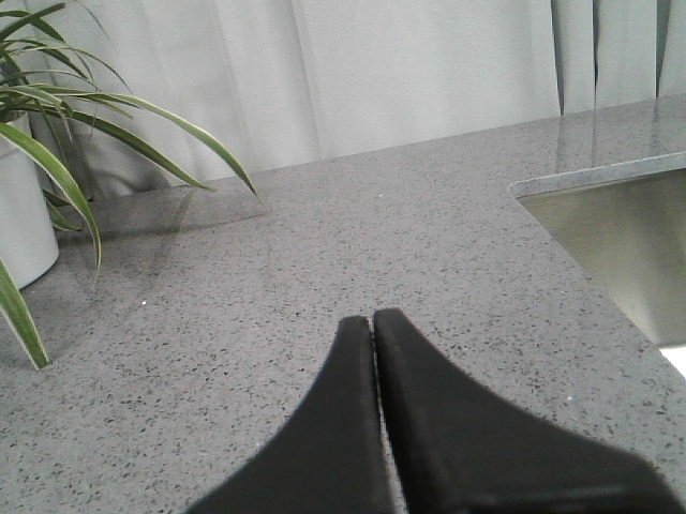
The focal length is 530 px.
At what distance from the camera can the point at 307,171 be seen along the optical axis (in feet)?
1.982

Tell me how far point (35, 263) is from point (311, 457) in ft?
1.503

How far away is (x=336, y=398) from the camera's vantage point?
0.254ft

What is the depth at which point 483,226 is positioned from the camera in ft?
1.288

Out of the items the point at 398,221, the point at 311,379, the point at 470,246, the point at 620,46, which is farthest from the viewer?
the point at 620,46

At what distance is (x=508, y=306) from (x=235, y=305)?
0.176m

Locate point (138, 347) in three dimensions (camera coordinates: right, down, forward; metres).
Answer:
(-0.119, 0.072, 0.331)

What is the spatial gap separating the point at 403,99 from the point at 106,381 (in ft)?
1.428

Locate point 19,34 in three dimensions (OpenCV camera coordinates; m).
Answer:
(-0.285, -0.182, 0.491)

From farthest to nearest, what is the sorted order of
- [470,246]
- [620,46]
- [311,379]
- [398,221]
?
[620,46] > [398,221] > [470,246] > [311,379]

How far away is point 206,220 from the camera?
0.516 meters

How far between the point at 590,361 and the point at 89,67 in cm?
55.8

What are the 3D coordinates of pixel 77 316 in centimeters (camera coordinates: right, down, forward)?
(-18.1, 6.0, 38.2)

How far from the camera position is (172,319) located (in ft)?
1.164

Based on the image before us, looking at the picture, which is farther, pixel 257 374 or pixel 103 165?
pixel 103 165

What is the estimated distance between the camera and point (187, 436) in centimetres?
25.7

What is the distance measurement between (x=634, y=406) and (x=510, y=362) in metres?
0.054

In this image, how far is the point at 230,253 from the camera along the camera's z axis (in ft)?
1.430

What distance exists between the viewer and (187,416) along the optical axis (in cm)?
27.0

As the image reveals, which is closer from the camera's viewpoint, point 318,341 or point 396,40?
point 318,341

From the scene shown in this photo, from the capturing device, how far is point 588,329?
269mm

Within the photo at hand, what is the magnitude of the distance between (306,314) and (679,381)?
197mm
